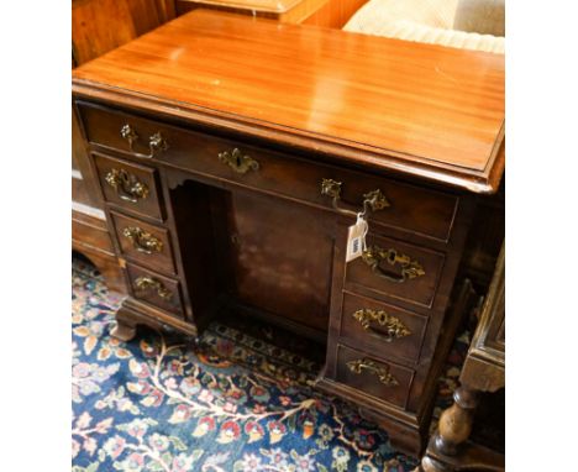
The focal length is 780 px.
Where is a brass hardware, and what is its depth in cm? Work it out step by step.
Position in the image: (368, 198)
Edge pixels: (321, 190), (389, 205)
Size in pixels = √((389 - 321)² + (205 - 190)²) = 70 px
True size ≈ 13.5 cm
Depth = focal length × true size / size in pixels = 780 × 13.5 / 70 = 150.4 cm
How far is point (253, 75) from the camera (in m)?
1.685
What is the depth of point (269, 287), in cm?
210.7
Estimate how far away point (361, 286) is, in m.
1.677
